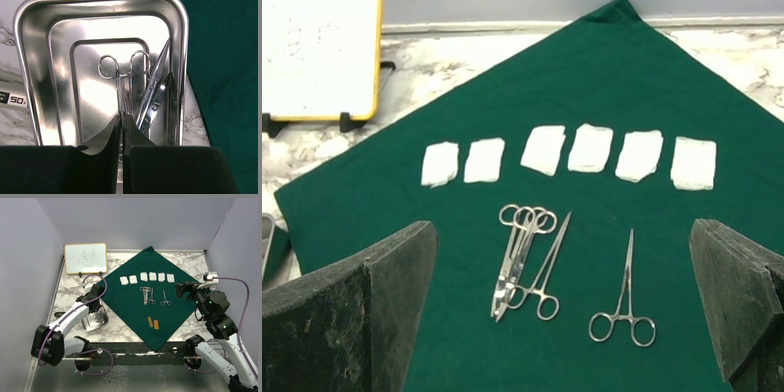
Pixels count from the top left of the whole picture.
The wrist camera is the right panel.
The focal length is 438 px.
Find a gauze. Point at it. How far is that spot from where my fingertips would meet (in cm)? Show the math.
Where the fingertips would meet: pixel (562, 229), depth: about 14.9 cm
Gauze: pixel (590, 147), depth: about 56.3 cm
Forward = object depth - fingertip depth = 56.3 - 14.9 = 41.4 cm
Right of the fingertips: about 1.8 cm
Down from the fingertips: about -5.5 cm
Straight-line distance = sqrt(forward^2 + right^2 + down^2) = sqrt(41.4^2 + 1.8^2 + (-5.5)^2) = 41.8 cm
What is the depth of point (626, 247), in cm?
47.8
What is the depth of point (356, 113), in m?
0.64
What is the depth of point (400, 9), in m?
0.79
